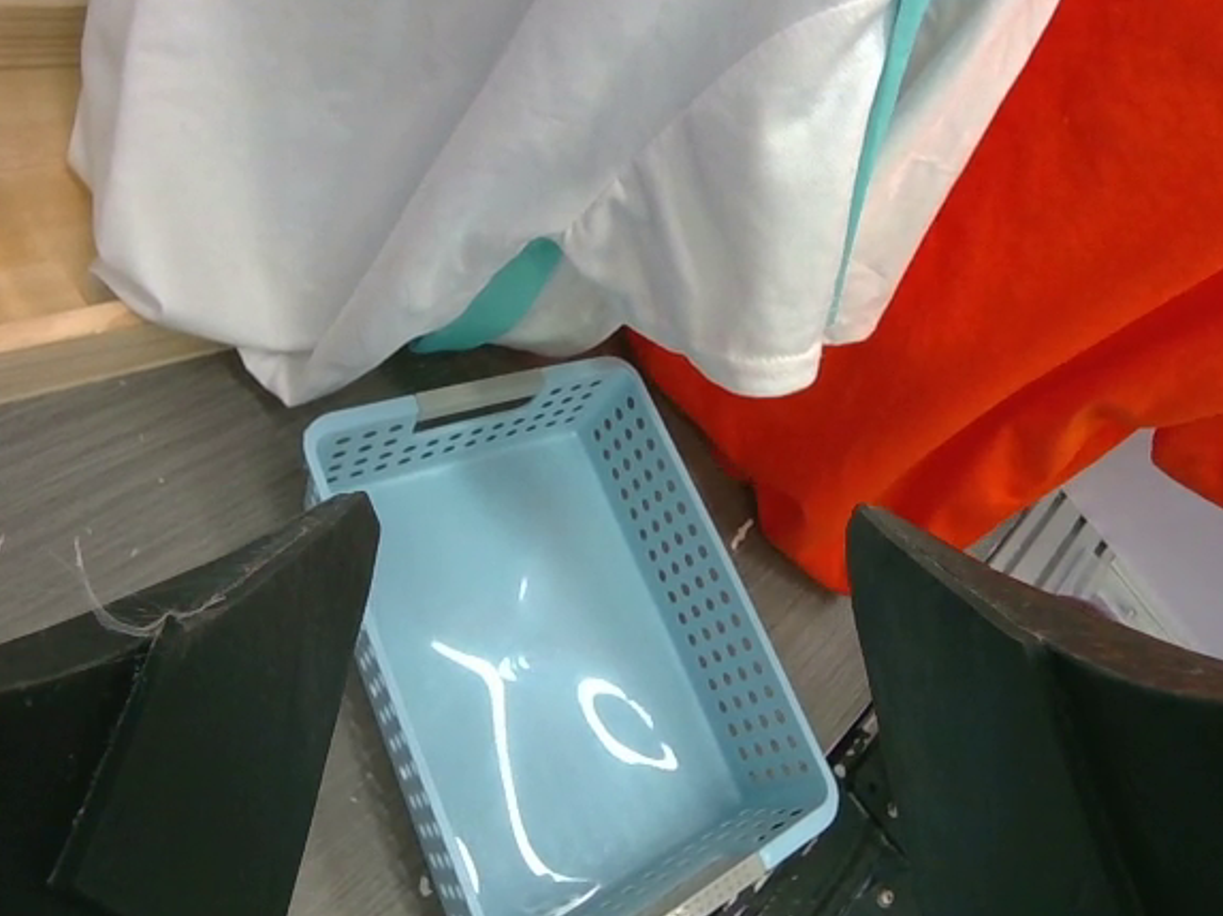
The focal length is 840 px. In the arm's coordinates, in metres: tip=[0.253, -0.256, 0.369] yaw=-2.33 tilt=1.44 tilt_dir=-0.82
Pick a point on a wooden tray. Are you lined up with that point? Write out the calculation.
Wooden tray: at (30, 325)
Going straight down, the gripper lands at: (322, 775)
Error right in the picture ~ -0.185 m
Error up in the picture ~ 0.187 m
Picture right, in the arm's axes = (cos(yaw), sin(yaw)) = (cos(-2.33), sin(-2.33)) = (-0.688, -0.725)
Picture up, in the arm's axes = (-sin(yaw), cos(yaw)) = (0.725, -0.688)
Move = error right * picture right + error up * picture up = -0.185 * (-0.688, -0.725) + 0.187 * (0.725, -0.688) = (0.263, 0.005) m
Target = tip + move = (0.253, -0.256) + (0.263, 0.005) = (0.516, -0.251) m
Length of the move = sqrt(0.263**2 + 0.005**2) = 0.263 m
Lined up (within 0.02 m)? 0.263 >= 0.02, so no
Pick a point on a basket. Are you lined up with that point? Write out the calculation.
Basket: at (594, 727)
Going straight down, the gripper lands at: (322, 775)
Error right in the picture ~ 0.150 m
Error up in the picture ~ 0.038 m
Picture right, in the arm's axes = (cos(yaw), sin(yaw)) = (cos(-2.33), sin(-2.33)) = (-0.688, -0.725)
Picture up, in the arm's axes = (-sin(yaw), cos(yaw)) = (0.725, -0.688)
Move = error right * picture right + error up * picture up = 0.150 * (-0.688, -0.725) + 0.038 * (0.725, -0.688) = (-0.076, -0.135) m
Target = tip + move = (0.253, -0.256) + (-0.076, -0.135) = (0.177, -0.391) m
Length of the move = sqrt((-0.076)**2 + (-0.135)**2) = 0.155 m
Lined up (within 0.02 m)? 0.155 >= 0.02, so no
